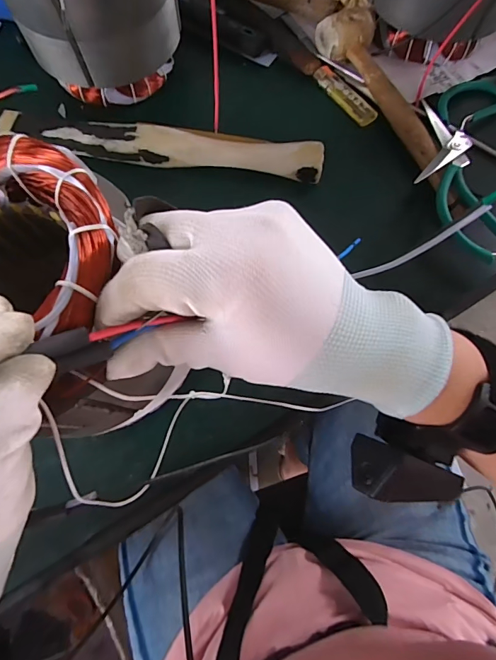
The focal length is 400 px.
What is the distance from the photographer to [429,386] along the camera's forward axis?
0.191m

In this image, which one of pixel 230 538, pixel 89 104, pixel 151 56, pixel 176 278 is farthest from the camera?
pixel 230 538

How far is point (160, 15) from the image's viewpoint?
1.212 ft

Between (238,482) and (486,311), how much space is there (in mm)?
1084

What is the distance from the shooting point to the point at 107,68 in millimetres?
382

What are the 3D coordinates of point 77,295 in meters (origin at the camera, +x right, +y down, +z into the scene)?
(-0.073, -0.015, 0.171)

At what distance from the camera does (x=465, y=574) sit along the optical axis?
18.14 inches

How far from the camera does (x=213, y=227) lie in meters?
0.156

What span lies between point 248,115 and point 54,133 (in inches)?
8.37

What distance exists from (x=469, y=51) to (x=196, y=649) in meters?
0.722

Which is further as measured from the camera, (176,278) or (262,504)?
(262,504)

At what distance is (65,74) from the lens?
0.387 meters

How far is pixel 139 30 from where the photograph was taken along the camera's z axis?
36.9 centimetres

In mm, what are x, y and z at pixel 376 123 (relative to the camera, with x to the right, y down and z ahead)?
(137, -221, 416)

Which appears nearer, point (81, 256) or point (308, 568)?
point (81, 256)

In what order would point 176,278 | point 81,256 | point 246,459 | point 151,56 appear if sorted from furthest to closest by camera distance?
point 246,459, point 151,56, point 81,256, point 176,278

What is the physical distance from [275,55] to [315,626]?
58.5cm

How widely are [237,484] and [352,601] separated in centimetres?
21.8

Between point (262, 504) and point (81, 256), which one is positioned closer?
point (81, 256)

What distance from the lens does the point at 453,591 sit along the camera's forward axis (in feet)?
1.444

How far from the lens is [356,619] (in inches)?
14.04

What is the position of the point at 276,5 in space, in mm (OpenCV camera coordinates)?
(33, -378, 447)

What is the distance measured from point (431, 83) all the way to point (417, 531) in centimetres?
51.1
